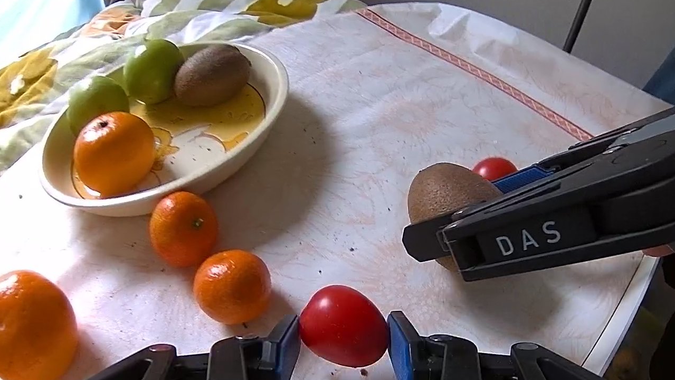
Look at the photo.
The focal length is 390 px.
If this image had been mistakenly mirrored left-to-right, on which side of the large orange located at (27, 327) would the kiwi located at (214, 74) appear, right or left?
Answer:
left
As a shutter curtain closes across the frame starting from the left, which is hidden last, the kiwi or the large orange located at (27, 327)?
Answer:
the kiwi
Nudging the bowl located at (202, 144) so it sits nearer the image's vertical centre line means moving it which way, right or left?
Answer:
right
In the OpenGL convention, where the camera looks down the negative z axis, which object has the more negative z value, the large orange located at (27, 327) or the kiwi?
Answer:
the kiwi
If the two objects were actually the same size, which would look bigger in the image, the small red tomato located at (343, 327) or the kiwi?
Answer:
the small red tomato
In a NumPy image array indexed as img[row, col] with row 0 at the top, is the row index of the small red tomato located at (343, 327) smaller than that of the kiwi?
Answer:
no
